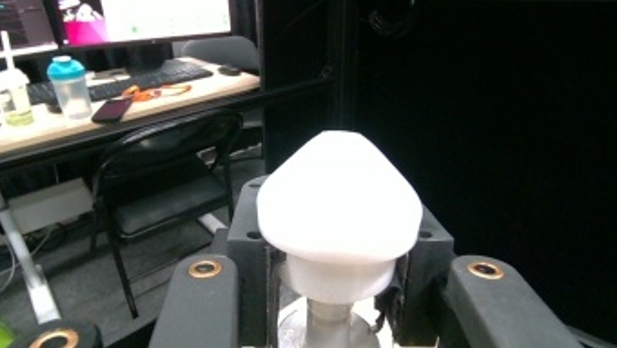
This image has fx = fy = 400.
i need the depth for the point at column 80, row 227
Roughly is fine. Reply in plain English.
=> 185 cm from the camera.
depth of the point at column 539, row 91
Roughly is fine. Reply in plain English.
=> Roughly 104 cm.
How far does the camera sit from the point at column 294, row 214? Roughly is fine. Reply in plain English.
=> It's 8 cm away.
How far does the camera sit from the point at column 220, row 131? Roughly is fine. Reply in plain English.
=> It's roughly 122 cm from the lens.
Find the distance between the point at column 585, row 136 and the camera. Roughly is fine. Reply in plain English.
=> Its depth is about 101 cm.
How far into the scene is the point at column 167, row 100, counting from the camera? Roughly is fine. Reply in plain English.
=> It's about 118 cm away.
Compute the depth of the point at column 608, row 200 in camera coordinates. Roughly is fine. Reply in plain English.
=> 103 cm or so.
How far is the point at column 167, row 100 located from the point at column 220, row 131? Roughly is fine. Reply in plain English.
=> 18 cm or so.
